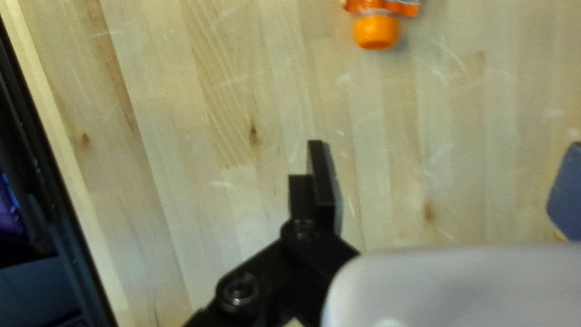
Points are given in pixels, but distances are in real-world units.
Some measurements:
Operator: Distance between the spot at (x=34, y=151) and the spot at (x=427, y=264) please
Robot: 33.2 centimeters
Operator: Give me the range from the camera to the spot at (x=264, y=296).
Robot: 10.3 centimeters
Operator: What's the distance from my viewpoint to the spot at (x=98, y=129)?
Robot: 32.1 centimeters
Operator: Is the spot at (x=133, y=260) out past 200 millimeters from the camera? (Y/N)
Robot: Y
